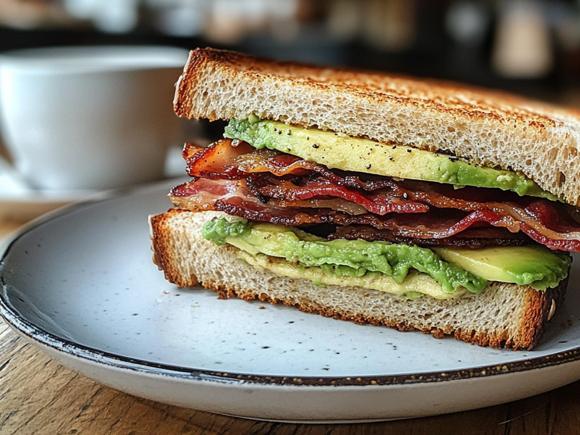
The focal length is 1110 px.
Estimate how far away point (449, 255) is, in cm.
30.3
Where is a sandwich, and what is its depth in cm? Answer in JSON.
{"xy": [388, 198], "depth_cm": 31.2}
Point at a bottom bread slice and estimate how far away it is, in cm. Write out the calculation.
Position in the image: (353, 304)
Edges: (156, 254), (543, 328)
Size in pixels = √((543 − 156)² + (328 − 254)²) = 394 px
Physical size ≈ 10.9 cm
Depth = focal length × physical size / size in pixels = 1110 × 10.9 / 394 = 30.7 cm
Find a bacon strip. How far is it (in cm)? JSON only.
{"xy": [405, 224], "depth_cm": 31.0}
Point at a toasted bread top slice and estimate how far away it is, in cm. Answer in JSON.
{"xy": [420, 119], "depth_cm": 30.8}
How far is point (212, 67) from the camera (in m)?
0.33
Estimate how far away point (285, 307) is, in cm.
31.4
